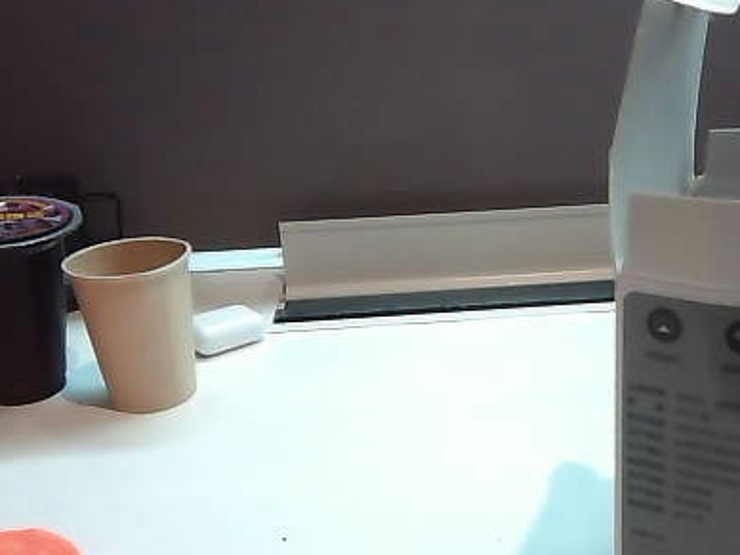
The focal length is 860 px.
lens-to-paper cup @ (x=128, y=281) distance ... 0.50 meters
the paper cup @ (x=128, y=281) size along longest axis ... 0.11 meters
